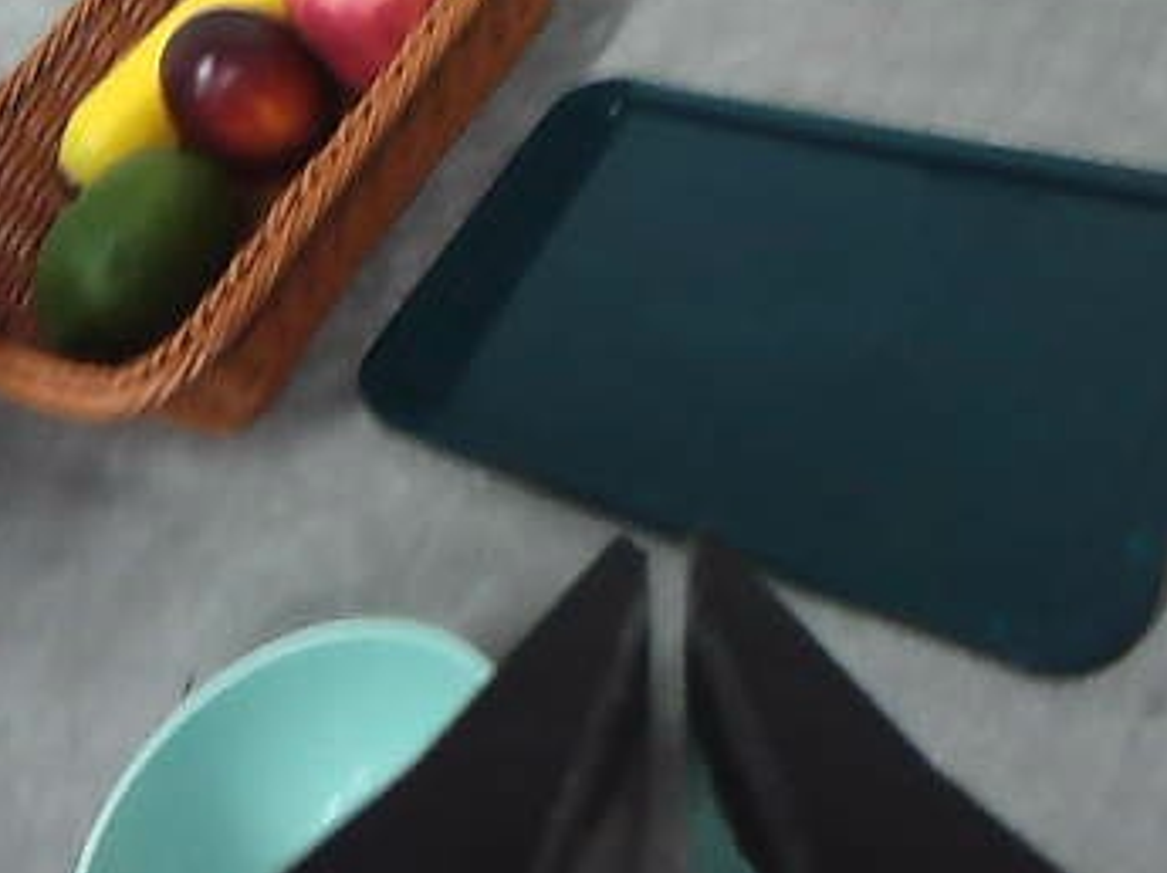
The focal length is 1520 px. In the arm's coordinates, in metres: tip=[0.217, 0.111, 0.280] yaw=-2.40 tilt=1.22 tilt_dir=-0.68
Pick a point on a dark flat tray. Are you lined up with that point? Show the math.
Dark flat tray: at (857, 360)
Spot straight below the gripper: below the image
Error right in the image ≈ -0.030 m
Error up in the image ≈ 0.237 m
Image right, in the arm's axes = (cos(yaw), sin(yaw)) = (cos(-2.40), sin(-2.40)) = (-0.737, -0.675)
Image up, in the arm's axes = (-sin(yaw), cos(yaw)) = (0.675, -0.737)
Move = error right · image right + error up · image up = -0.030 · (-0.737, -0.675) + 0.237 · (0.675, -0.737) = (0.182, -0.154) m
Target = tip + move = (0.217, 0.111) + (0.182, -0.154) = (0.399, -0.043) m
Distance to move = √(0.182² + (-0.154)²) = 0.238 m
Lined up (within 0.02 m)? 0.238 ≥ 0.02, so no
